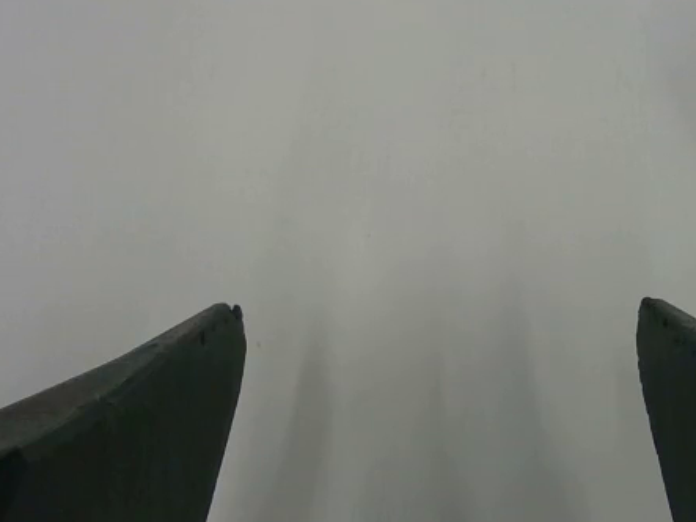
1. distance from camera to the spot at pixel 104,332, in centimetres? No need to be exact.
22 centimetres.
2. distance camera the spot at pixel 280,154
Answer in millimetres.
Maybe 243 millimetres.
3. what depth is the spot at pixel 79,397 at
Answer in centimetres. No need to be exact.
Close to 10 centimetres.
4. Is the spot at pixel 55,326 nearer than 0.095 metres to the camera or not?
No.
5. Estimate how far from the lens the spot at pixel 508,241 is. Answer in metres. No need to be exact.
0.22 metres from the camera.
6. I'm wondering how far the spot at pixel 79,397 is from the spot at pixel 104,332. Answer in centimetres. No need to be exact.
approx 12 centimetres
